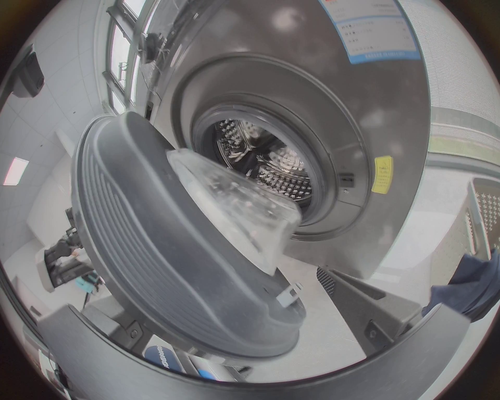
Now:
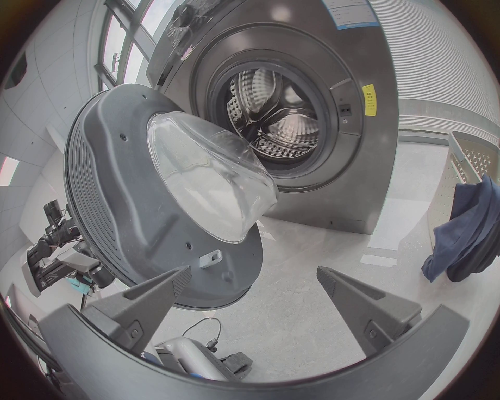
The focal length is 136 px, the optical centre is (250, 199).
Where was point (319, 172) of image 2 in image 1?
[313, 228]
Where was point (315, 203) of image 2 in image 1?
[310, 248]
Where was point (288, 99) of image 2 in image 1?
hidden
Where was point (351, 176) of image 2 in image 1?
[347, 238]
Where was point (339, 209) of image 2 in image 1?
[335, 258]
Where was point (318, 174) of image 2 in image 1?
[311, 230]
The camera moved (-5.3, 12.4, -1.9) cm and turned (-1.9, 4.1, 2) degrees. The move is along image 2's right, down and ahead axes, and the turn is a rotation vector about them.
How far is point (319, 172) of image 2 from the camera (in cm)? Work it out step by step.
Match in image 1: (313, 228)
Lens distortion: too large to triangulate
Estimated depth ≈ 32.9 cm
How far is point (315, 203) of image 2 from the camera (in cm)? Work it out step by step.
Match in image 1: (310, 248)
Lens distortion: too large to triangulate
Estimated depth ≈ 43.3 cm
